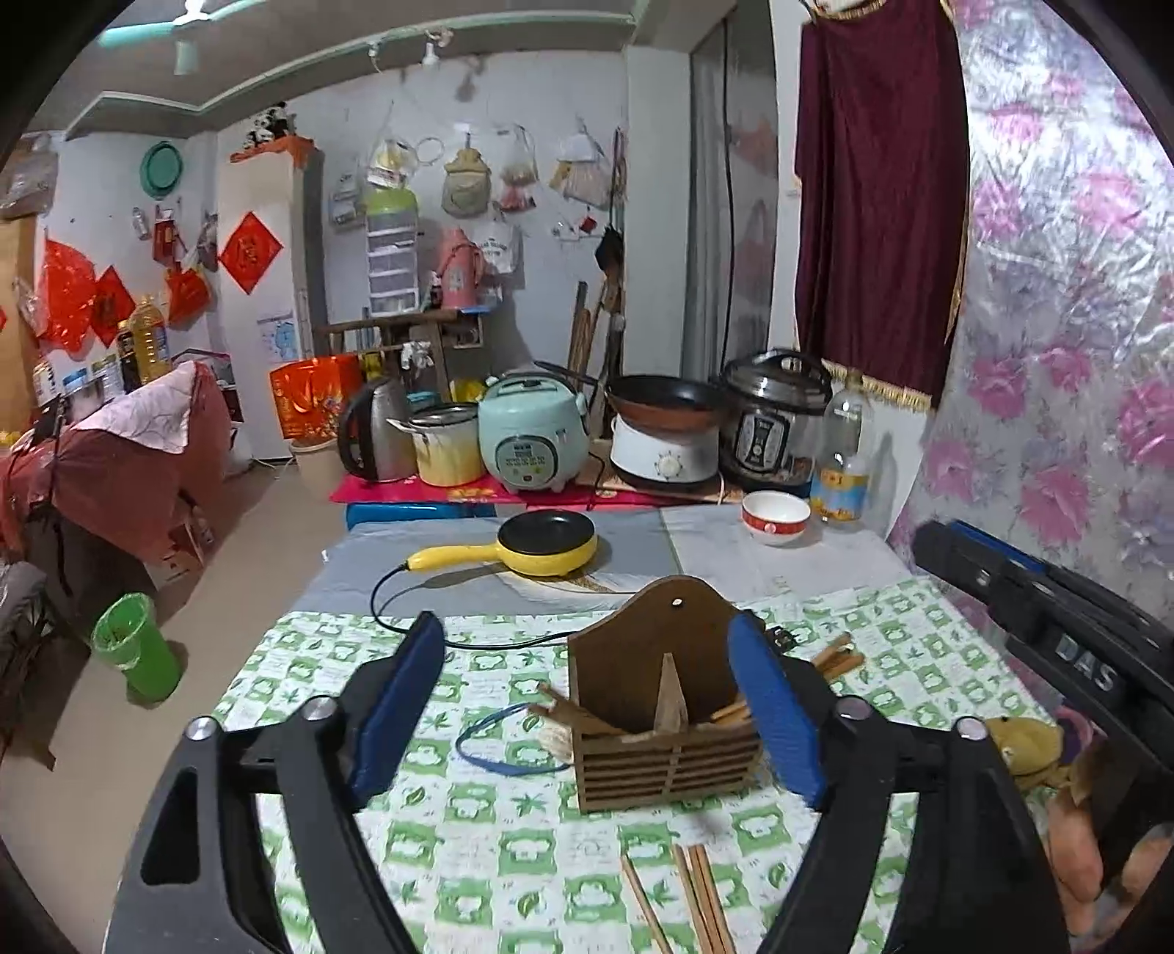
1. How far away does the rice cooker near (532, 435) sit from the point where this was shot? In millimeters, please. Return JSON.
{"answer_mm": 799}
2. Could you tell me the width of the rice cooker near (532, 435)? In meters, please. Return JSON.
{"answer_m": 0.202}
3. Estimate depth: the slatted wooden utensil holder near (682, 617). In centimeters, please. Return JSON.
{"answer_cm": 29.2}
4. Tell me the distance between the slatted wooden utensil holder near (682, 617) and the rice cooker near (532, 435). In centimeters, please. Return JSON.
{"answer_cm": 56.7}
